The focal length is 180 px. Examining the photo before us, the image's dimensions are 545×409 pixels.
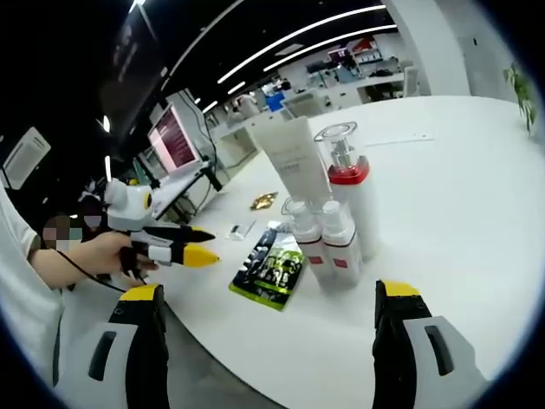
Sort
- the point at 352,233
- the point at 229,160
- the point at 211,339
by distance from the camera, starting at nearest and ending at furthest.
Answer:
1. the point at 352,233
2. the point at 211,339
3. the point at 229,160

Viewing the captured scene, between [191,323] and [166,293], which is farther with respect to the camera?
[166,293]

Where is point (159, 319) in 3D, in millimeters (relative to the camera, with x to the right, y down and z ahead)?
(-60, 62, 70)

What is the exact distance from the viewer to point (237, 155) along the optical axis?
373.0 cm

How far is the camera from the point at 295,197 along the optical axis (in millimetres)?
211

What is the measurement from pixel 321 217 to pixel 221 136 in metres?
3.771

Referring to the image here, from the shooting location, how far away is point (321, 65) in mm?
4253

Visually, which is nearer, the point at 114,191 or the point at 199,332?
the point at 114,191

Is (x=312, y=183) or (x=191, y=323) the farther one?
(x=191, y=323)

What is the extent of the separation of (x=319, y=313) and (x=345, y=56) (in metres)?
5.479

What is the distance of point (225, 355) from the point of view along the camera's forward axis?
180 millimetres

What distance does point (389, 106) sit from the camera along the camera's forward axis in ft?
2.197

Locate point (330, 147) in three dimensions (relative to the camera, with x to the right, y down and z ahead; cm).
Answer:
(5.2, -5.1, 15.5)

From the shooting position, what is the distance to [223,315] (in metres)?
0.241

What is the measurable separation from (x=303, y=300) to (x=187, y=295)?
242 mm

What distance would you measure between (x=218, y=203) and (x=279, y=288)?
1.446 ft

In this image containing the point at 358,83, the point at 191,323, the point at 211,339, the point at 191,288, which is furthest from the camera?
the point at 358,83

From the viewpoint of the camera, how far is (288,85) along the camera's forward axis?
4787mm

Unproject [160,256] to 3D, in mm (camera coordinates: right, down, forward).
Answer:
(-152, 70, 210)

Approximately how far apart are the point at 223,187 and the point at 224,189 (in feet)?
0.101

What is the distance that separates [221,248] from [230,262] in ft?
0.211

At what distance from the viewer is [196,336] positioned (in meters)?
0.222

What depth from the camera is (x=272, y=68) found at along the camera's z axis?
4.560m
